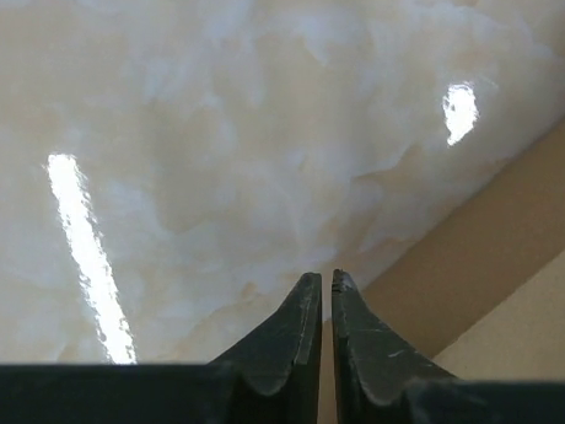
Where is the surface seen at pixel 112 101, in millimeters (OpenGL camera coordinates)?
(-56, 37, -166)

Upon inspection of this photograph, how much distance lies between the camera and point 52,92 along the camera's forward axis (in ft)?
0.540

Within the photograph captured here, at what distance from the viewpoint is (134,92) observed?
165 millimetres

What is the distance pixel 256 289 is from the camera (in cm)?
18.3

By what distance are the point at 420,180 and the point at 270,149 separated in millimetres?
56

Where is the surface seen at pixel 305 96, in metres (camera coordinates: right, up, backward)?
(0.008, 0.040, -0.166)

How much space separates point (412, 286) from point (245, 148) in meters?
0.076

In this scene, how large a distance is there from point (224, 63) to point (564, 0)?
0.394ft

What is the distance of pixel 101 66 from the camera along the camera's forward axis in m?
0.163

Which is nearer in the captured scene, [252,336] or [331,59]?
[252,336]

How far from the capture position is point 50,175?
0.171m

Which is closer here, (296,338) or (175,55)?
(296,338)

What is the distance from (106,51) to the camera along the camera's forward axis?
162 mm

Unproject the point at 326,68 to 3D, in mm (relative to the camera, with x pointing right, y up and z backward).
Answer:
(15, 49, -164)

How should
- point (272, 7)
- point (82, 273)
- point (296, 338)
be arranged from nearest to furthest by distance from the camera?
point (296, 338)
point (272, 7)
point (82, 273)

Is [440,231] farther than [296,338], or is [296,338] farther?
[440,231]

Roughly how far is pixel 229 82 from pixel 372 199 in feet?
0.214

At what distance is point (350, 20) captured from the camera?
0.527ft

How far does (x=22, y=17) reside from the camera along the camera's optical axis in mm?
159

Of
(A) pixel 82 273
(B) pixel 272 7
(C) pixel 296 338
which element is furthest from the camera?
(A) pixel 82 273

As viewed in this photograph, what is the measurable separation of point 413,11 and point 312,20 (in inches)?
1.36

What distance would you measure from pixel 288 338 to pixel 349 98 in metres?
0.100

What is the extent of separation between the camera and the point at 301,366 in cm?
7.9
